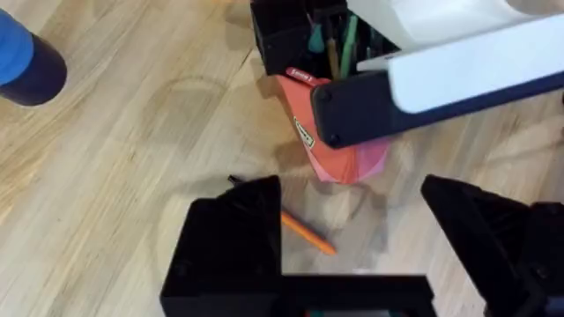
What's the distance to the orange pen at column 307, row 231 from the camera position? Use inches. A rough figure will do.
14 inches
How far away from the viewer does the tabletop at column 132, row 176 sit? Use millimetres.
362 millimetres
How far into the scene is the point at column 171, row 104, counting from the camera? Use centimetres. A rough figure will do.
38 centimetres
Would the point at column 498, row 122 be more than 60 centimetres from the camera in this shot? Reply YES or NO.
NO
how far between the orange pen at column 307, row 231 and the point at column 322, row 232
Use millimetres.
20 millimetres
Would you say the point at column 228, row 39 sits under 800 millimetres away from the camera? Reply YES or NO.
YES
